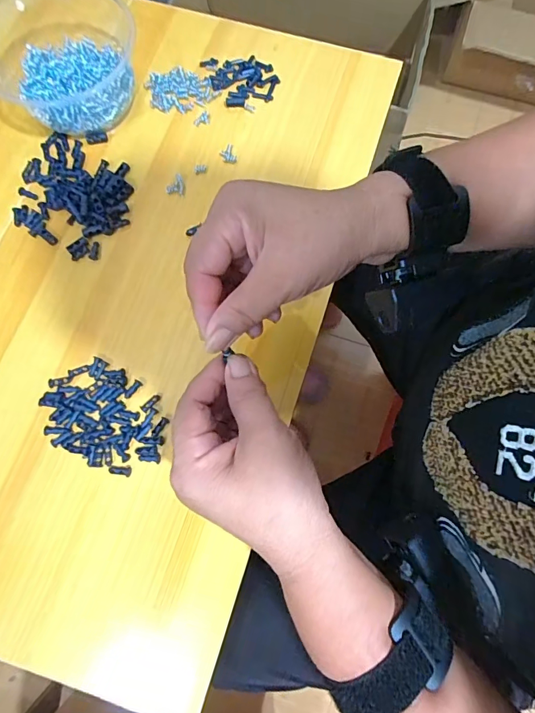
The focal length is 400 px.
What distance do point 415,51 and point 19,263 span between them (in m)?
0.88

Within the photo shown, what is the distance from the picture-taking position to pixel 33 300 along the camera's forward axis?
1.176ft

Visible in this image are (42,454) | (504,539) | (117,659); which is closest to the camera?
(504,539)

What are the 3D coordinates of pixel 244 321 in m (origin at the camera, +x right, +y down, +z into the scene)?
(-0.012, -0.019, 0.222)

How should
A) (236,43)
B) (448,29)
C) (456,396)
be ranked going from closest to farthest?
(456,396) → (236,43) → (448,29)

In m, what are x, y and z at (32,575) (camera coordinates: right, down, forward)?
(-0.173, 0.162, 0.312)

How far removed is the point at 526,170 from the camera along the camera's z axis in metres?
0.21

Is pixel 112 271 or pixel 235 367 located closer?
pixel 235 367

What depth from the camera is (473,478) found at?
21.9 cm

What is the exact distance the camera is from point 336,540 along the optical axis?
0.672ft

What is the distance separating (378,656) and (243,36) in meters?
0.53

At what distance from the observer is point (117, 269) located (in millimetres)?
361

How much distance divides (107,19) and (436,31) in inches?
30.73

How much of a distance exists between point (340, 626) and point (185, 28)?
0.54 m

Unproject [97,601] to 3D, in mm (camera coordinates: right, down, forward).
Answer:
(-125, 183, 309)

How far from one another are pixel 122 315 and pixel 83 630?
238 mm

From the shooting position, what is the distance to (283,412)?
0.32 m

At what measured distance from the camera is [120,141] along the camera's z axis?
396 millimetres

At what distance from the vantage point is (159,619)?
30.8 cm

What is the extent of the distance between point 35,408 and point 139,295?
0.402ft

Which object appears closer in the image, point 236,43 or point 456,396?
point 456,396

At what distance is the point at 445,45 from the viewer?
2.867 ft

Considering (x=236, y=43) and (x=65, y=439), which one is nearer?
(x=65, y=439)
